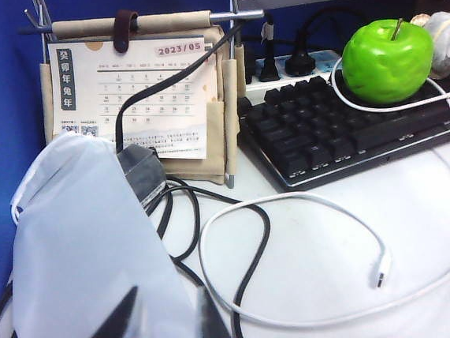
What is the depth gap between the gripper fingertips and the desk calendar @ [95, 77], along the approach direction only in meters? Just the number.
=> 0.276
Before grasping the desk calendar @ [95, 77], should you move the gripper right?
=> No
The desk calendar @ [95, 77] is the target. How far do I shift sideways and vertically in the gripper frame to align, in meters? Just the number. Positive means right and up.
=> -0.100, -0.030
